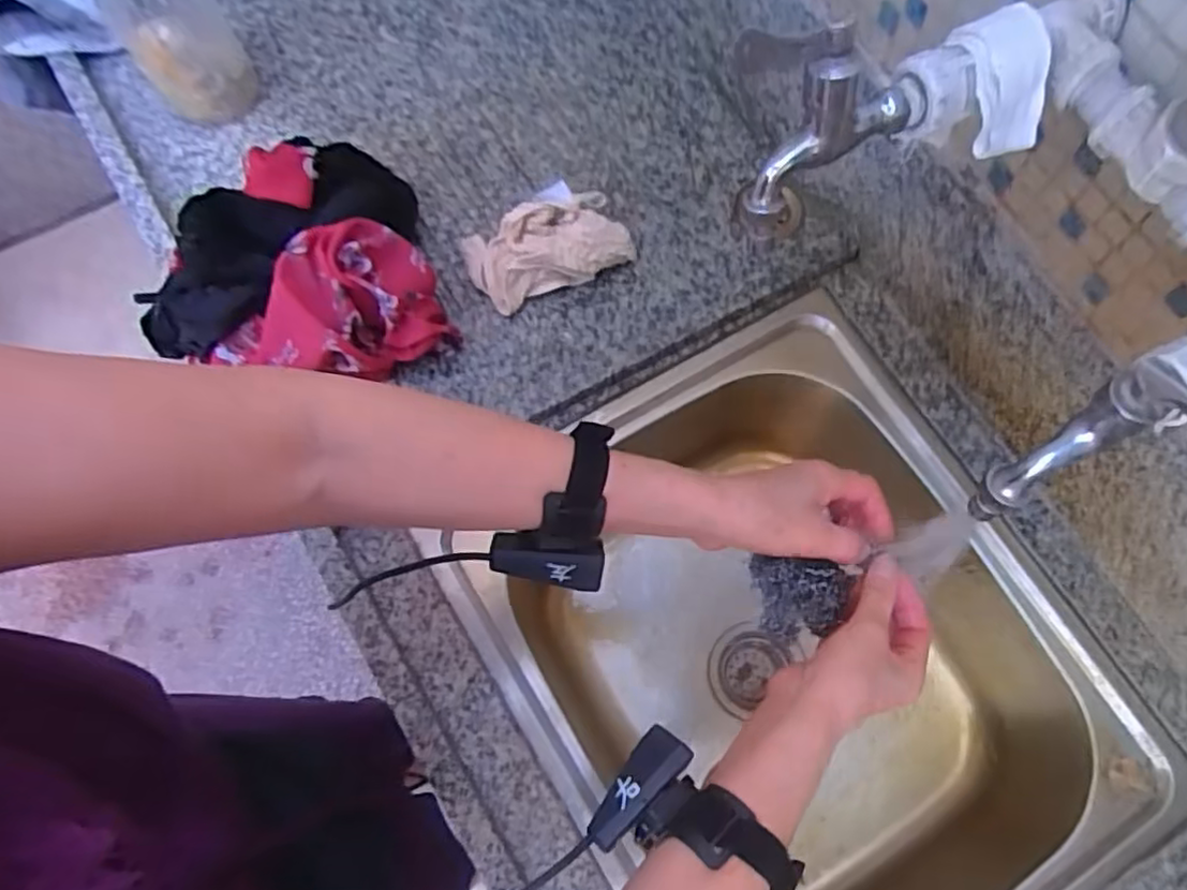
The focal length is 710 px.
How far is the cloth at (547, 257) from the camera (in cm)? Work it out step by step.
Edge pixels: (474, 286), (614, 219)
Physical span ≈ 14.8 cm
Span in the image = sqrt((614 - 474)^2 + (286 - 219)^2) = 155 px
Depth = focal length * physical span / span in the image = 710 * 14.8 / 155 = 67.8 cm
